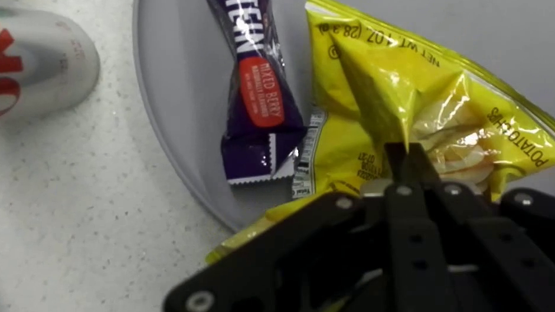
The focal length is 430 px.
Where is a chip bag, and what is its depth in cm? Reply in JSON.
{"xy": [401, 92], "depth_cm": 16.0}
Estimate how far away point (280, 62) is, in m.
0.23
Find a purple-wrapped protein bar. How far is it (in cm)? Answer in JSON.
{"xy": [265, 132], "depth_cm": 22.4}
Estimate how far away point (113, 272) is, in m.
0.28
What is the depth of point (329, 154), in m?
0.19
